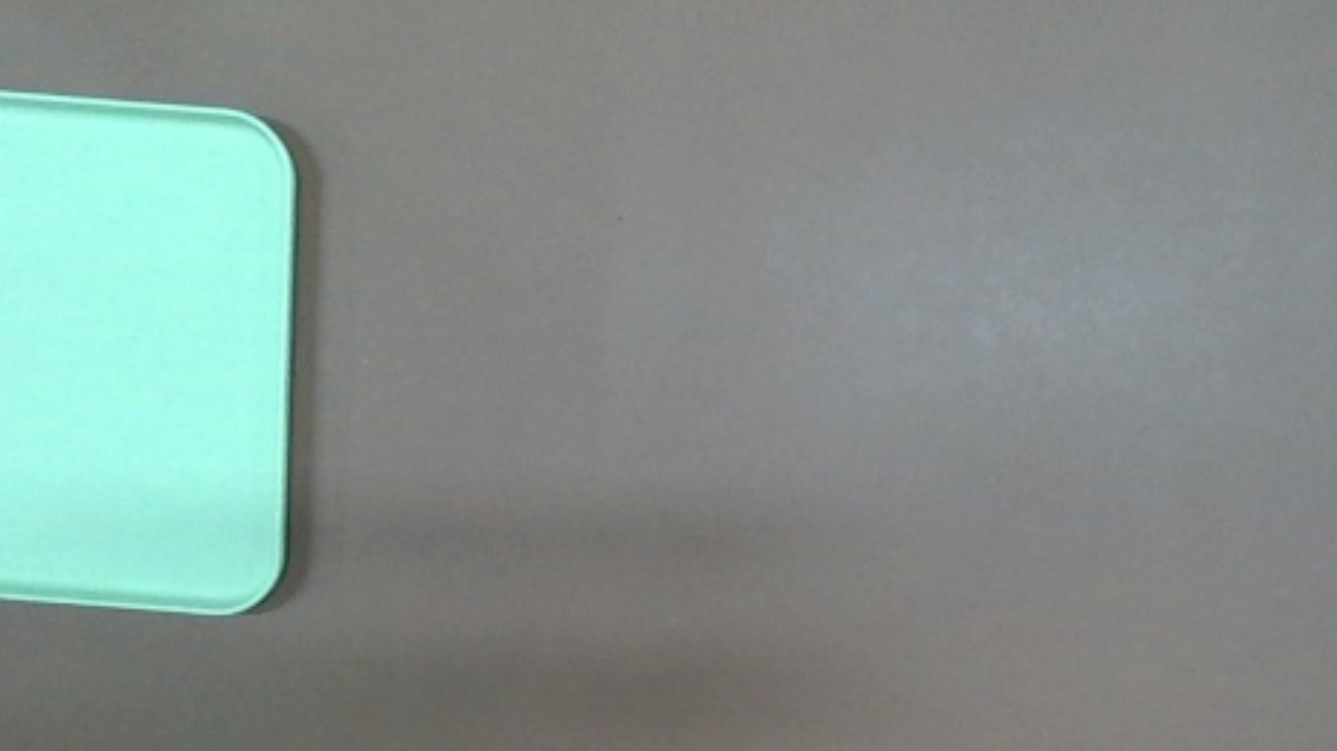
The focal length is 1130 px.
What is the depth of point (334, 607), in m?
0.612
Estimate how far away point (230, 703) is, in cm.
61.8
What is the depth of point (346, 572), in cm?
61.0
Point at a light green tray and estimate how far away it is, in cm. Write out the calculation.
Pixel: (91, 250)
Edge pixels: (84, 601), (96, 103)
Span in pixels = sqrt((96 - 84)^2 + (601 - 103)^2) = 498 px
Actual span: about 26.5 cm
Depth = focal length * actual span / span in pixels = 1130 * 26.5 / 498 = 60.1 cm
